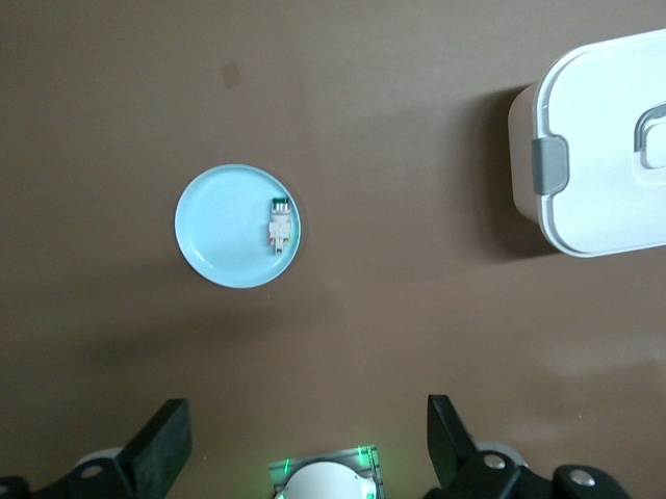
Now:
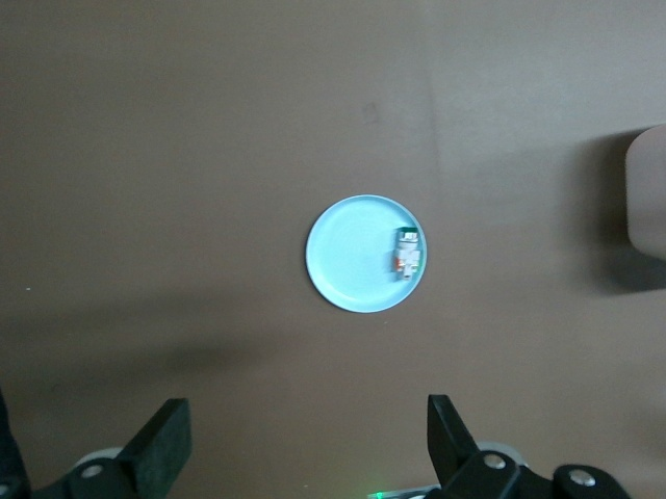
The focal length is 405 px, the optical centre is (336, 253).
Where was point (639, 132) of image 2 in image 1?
[522, 88]
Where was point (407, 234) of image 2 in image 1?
[278, 205]
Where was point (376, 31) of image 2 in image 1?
out of view
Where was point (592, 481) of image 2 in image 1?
on the gripper
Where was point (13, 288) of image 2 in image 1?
out of view
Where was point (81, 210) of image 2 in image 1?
out of view
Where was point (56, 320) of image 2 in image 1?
out of view
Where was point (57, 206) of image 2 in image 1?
out of view
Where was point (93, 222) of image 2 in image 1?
out of view
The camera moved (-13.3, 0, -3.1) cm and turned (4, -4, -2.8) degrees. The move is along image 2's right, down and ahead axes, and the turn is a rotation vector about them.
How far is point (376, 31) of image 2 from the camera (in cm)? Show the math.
Same point in image 1: out of view, so can't triangulate
Estimated depth: about 54.5 cm
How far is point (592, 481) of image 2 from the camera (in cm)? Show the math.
Same point in image 1: it moves with the camera, so can't triangulate
Estimated depth: about 9.3 cm
